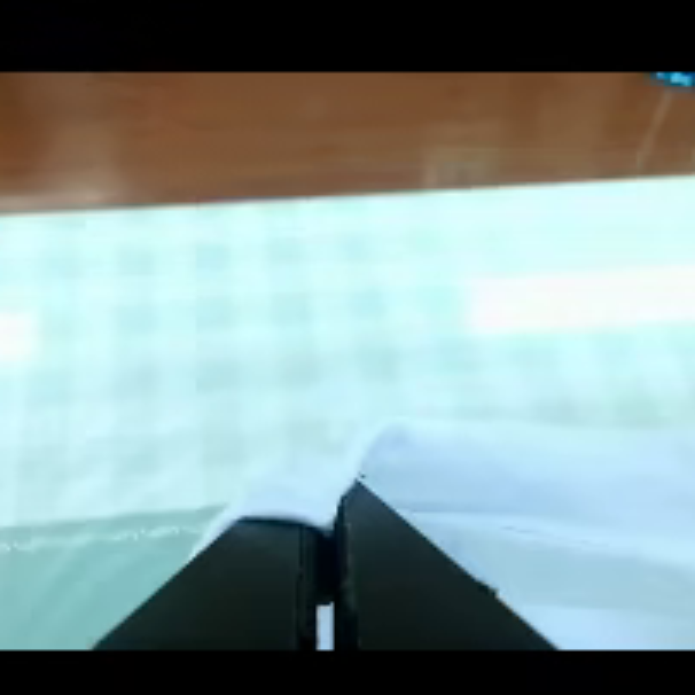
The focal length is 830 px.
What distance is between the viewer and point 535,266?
2.875 feet

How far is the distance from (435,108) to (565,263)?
0.980 ft

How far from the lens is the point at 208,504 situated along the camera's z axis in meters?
0.698

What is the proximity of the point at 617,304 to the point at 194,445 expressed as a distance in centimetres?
44.8

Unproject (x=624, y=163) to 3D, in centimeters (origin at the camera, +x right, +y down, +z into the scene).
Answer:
(33.2, -22.1, 100.5)

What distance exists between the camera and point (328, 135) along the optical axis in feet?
3.302

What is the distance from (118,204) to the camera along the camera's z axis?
91.5 centimetres

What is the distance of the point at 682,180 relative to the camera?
3.167 ft

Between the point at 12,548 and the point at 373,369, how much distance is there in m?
0.353

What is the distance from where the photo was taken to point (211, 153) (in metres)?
0.975

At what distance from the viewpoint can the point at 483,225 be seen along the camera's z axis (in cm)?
91.0

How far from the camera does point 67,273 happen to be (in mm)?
847

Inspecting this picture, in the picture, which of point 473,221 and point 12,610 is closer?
point 12,610

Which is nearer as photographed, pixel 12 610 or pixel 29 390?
pixel 12 610

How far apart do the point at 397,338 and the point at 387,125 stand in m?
0.340

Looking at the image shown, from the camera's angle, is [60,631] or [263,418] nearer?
[60,631]

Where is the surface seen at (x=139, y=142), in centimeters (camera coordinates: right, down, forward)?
(-24.6, -24.2, 98.1)

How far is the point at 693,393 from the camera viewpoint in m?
0.789

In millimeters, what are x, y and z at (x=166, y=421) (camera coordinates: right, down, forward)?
(-164, 67, 745)

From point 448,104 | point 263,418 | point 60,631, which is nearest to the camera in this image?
point 60,631

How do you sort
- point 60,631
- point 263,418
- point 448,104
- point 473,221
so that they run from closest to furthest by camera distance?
point 60,631 → point 263,418 → point 473,221 → point 448,104

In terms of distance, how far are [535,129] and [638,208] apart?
0.182 metres

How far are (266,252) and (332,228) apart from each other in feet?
0.256
